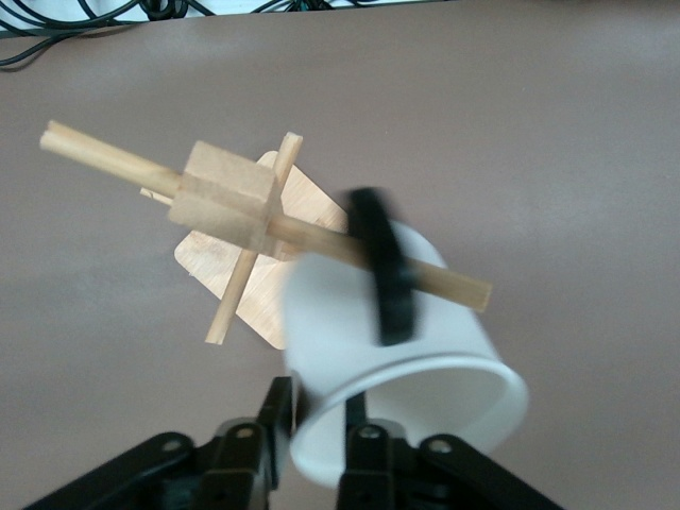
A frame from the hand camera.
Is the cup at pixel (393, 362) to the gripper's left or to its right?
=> right
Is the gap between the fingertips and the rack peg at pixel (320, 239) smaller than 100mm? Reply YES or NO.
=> YES.
